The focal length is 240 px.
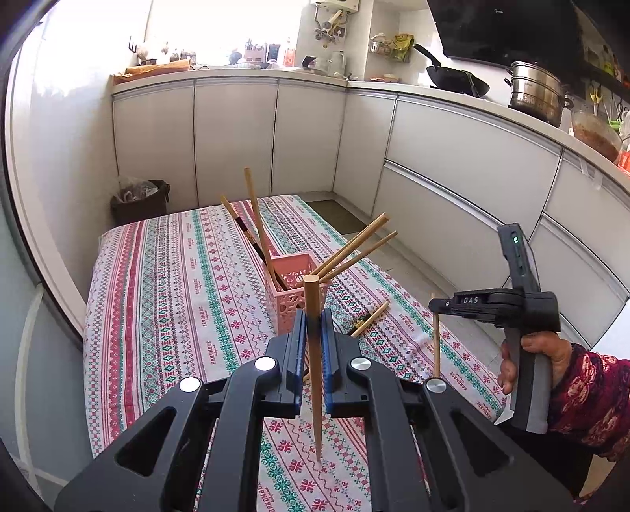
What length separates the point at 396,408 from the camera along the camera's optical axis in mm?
54

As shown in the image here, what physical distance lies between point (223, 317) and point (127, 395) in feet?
0.680

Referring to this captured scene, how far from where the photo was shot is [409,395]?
0.213 ft

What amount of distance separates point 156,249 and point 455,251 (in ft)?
3.180

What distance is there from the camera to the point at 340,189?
56.60 inches

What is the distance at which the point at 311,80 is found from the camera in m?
1.009

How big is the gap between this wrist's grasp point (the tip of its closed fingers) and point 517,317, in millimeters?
205

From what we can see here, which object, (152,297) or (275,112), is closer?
(152,297)

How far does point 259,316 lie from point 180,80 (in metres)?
1.070

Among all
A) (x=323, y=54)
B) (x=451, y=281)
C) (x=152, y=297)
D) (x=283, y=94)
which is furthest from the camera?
(x=323, y=54)

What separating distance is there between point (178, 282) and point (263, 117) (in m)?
0.973

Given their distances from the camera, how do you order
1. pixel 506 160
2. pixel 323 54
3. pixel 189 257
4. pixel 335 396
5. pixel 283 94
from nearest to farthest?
pixel 335 396
pixel 189 257
pixel 506 160
pixel 283 94
pixel 323 54

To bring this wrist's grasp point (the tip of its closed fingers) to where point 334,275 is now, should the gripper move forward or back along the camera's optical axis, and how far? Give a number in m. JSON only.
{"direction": "forward", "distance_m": 0.166}

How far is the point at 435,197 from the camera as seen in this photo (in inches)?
33.82

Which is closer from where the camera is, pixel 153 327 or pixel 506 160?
pixel 153 327

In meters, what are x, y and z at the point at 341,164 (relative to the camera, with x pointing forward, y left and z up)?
(1.368, -0.156, 0.561)

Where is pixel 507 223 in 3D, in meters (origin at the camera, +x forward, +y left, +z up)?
(0.607, -0.630, 0.116)

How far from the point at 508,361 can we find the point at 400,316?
9.20 inches

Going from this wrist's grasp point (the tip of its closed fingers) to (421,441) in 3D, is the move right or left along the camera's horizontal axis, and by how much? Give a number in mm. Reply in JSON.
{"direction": "right", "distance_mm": 31}

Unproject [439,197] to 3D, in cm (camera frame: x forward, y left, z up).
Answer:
(84.2, -48.7, 24.0)

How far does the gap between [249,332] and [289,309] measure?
90mm

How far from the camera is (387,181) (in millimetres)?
1079

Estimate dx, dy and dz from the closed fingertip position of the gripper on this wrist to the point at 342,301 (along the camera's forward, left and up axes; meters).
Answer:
(0.299, -0.049, -0.043)

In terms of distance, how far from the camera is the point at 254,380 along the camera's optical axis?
66mm

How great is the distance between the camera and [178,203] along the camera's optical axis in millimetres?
1087

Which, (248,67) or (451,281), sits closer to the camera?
(451,281)

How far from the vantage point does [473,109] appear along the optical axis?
588mm
